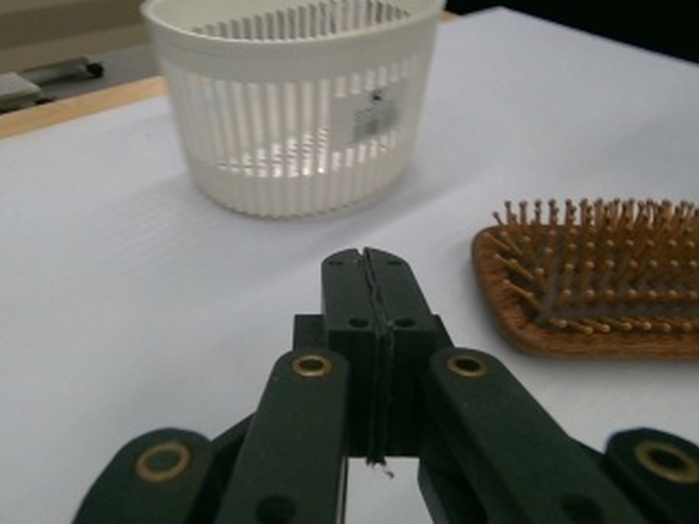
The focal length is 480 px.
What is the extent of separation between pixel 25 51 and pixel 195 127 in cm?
127.1

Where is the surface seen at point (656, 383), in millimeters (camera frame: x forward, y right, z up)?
(204, 126, -50)

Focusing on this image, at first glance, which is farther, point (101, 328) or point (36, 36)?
point (36, 36)

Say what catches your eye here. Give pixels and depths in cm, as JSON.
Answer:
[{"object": "brush", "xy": [632, 280], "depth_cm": 21.6}, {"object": "basket", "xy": [291, 103], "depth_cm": 21.8}]

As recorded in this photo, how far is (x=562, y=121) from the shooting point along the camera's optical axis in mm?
378

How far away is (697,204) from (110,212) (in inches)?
13.91

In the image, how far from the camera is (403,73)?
9.46 inches

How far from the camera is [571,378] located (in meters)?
0.20

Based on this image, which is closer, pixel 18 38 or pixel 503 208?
pixel 503 208

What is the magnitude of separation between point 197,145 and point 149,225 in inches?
2.17

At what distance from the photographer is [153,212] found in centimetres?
27.3

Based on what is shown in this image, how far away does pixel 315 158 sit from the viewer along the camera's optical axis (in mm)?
243

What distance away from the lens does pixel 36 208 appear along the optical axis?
0.27 meters

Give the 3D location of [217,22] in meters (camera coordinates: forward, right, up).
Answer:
(0.274, -0.078, 0.142)

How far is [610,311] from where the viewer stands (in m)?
0.21

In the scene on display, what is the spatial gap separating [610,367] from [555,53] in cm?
38.5

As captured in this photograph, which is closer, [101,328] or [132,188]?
[101,328]

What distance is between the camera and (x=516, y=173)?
12.59 inches
